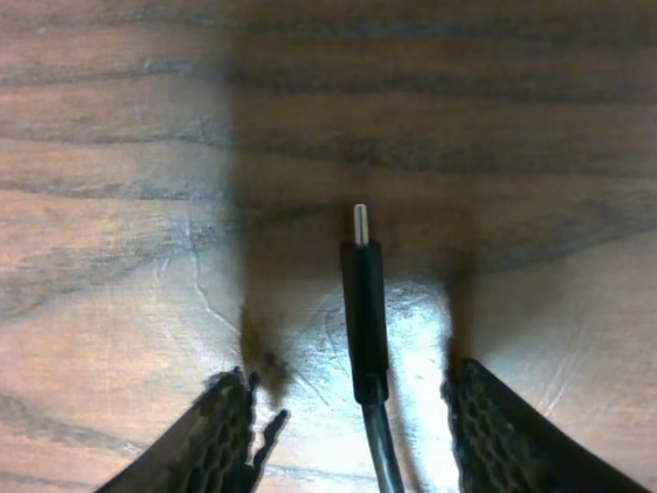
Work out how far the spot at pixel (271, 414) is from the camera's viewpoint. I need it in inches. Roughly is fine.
It's about 4in away.
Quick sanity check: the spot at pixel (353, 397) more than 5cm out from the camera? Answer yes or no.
Yes
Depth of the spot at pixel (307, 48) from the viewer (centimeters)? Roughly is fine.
Roughly 7cm from the viewpoint.
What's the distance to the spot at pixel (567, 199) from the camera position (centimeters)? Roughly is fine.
Estimated at 7cm.
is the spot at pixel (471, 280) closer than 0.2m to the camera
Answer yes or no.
Yes
